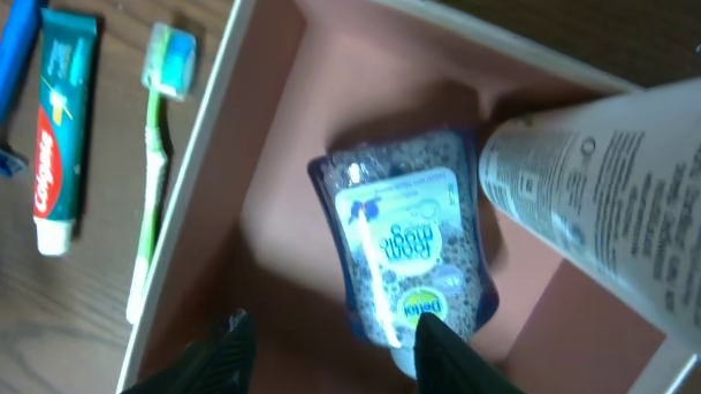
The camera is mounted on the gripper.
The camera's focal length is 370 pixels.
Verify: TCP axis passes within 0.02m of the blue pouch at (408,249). no
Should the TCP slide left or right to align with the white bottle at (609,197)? right
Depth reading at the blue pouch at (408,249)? approx. 0.175m
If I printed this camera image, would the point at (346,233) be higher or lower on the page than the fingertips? higher
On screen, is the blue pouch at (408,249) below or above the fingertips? above
